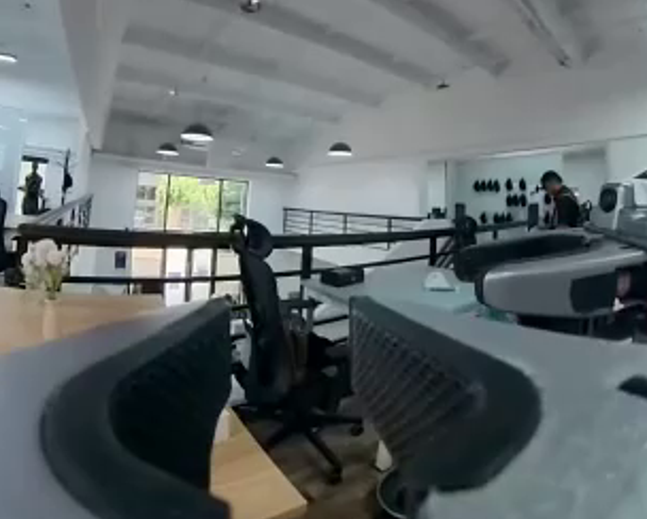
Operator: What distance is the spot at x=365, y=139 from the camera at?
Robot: 6.823 meters.
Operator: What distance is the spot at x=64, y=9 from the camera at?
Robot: 0.993 meters.
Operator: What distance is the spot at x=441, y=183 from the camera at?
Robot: 6.532 meters.
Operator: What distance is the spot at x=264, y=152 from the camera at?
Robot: 6.540 meters.
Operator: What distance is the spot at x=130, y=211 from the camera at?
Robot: 5.763 meters.
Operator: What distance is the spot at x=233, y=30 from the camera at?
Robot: 3.685 meters.
